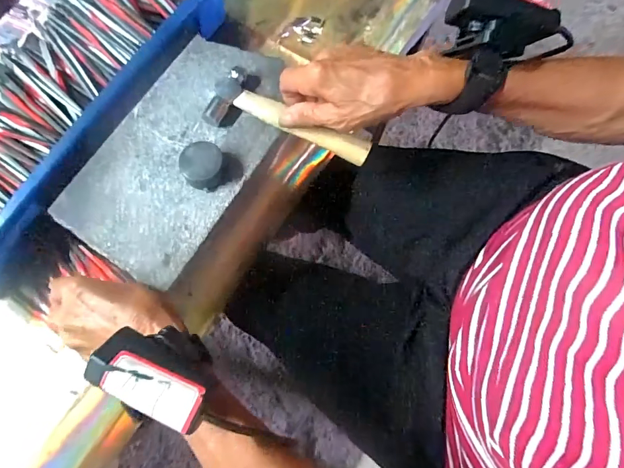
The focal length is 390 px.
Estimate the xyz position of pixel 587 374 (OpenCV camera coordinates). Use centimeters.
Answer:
(14.0, 7.2, 21.2)

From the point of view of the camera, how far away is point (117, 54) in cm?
38.2

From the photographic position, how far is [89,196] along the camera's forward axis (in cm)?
33.5

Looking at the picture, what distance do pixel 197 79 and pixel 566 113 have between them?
12.47 inches

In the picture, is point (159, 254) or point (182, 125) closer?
point (159, 254)

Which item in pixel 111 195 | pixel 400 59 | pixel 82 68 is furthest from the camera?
pixel 82 68

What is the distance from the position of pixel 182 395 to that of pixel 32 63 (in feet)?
1.167

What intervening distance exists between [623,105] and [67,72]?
477 mm

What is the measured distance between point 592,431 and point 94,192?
38.0 cm

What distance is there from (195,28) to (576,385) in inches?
16.74

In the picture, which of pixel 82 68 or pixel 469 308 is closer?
pixel 469 308

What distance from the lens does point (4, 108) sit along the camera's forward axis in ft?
1.120

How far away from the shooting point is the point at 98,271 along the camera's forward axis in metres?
0.346

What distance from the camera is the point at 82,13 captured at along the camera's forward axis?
376 millimetres

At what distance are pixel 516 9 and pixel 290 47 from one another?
0.826 feet

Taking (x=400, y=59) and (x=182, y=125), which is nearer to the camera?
(x=400, y=59)

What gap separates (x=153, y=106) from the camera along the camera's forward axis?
0.362 metres

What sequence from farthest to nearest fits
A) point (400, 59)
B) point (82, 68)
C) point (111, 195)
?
1. point (82, 68)
2. point (111, 195)
3. point (400, 59)

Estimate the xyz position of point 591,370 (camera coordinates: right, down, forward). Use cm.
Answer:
(14.1, 7.0, 21.2)

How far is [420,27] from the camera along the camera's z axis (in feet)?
1.658

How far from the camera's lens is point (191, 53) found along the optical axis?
1.258 feet

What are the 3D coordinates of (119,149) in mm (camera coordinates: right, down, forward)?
(-176, -77, 344)

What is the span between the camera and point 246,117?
0.360 m
